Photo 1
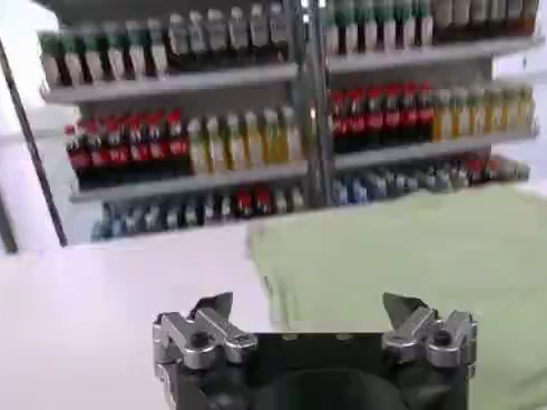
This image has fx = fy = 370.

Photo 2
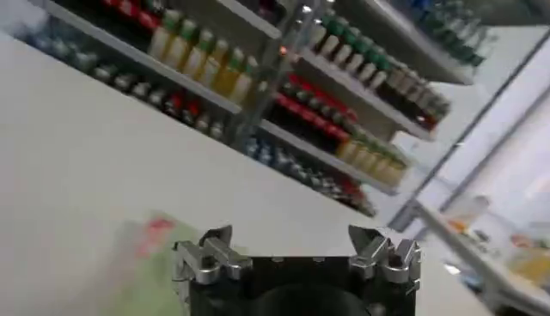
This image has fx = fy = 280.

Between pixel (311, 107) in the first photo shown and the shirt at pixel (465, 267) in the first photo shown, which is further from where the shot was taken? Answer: Ranking the shirt at pixel (465, 267) in the first photo shown and pixel (311, 107) in the first photo shown by depth, the farther comes out as pixel (311, 107) in the first photo shown.
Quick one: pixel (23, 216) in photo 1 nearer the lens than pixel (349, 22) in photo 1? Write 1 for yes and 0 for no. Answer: 0
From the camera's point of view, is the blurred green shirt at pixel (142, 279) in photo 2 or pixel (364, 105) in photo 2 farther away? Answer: Out of pixel (364, 105) in photo 2 and the blurred green shirt at pixel (142, 279) in photo 2, the one further from the camera is pixel (364, 105) in photo 2.
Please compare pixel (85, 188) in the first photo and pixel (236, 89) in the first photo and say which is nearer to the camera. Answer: Between pixel (85, 188) in the first photo and pixel (236, 89) in the first photo, the lens is nearest to pixel (85, 188) in the first photo.
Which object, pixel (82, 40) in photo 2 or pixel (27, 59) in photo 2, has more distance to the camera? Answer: Between pixel (82, 40) in photo 2 and pixel (27, 59) in photo 2, the one lying at greater depth is pixel (82, 40) in photo 2.
